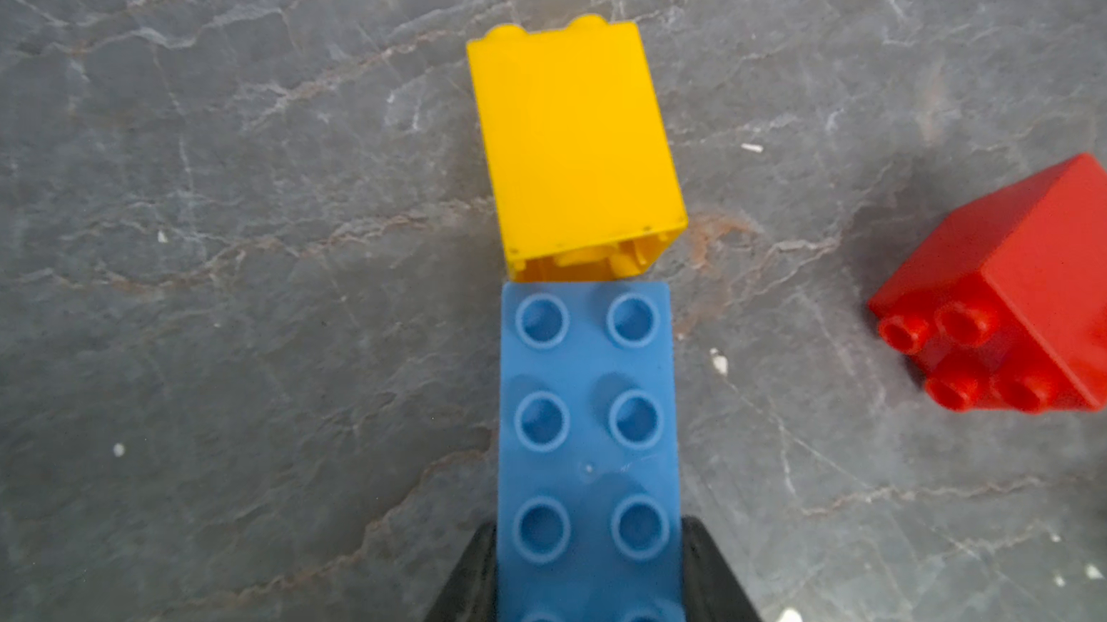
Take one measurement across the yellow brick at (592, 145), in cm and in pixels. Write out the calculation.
Real size: about 3.2 cm
Opposite edges: (488, 165), (665, 132)
Size in the image = sqrt((665 - 488)^2 + (165 - 132)^2) = 180 px
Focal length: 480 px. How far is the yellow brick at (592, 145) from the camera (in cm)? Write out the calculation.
Depth = focal length * real size / size in the image = 480 * 3.2 / 180 = 8.5 cm
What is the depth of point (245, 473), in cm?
9.5
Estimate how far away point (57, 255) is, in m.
0.098
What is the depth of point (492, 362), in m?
0.105
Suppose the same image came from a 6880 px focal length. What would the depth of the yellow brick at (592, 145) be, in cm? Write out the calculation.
Depth = focal length * real size / size in the image = 6880 * 3.2 / 180 = 122.3 cm
